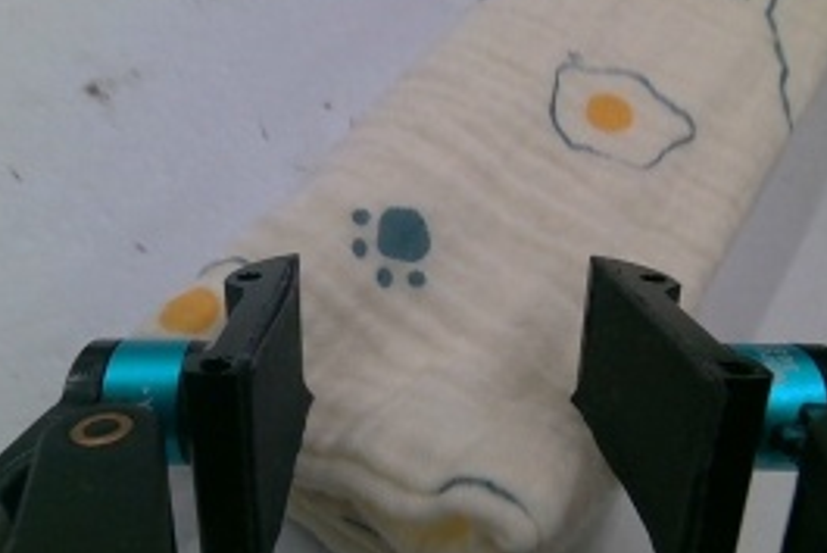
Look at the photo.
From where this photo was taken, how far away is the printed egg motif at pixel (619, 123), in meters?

Roughly 0.142 meters.

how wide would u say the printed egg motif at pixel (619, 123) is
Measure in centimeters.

It measures about 3.2 centimeters.

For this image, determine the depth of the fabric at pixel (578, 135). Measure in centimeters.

Its depth is about 13.9 centimeters.

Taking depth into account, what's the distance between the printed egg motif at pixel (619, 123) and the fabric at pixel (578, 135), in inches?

~0.4 inches

